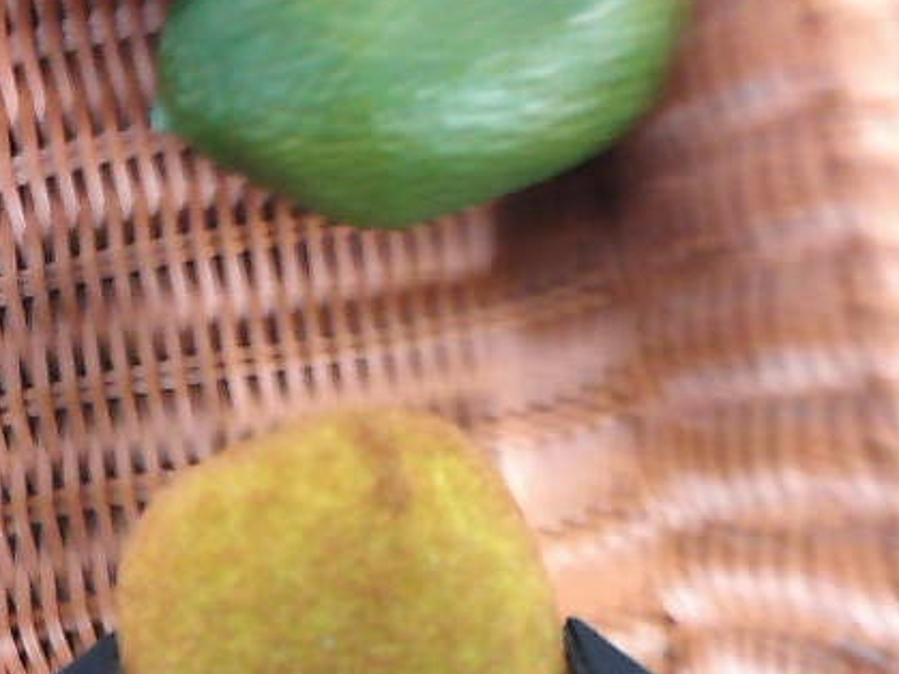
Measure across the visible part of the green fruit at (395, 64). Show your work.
Real span ≈ 7.8 cm
Endpoints: (159, 64), (666, 64)
Span in the image = 666 - 159 = 507 px
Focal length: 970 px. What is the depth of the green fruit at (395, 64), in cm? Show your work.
Depth = focal length · real span / span in the image = 970 · 7.8 / 507 = 14.9 cm
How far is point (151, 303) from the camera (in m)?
0.19
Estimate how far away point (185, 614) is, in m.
0.10
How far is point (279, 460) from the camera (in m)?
0.11
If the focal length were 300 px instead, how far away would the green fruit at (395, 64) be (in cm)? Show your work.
Depth = focal length · real span / span in the image = 300 · 7.8 / 507 = 4.6 cm
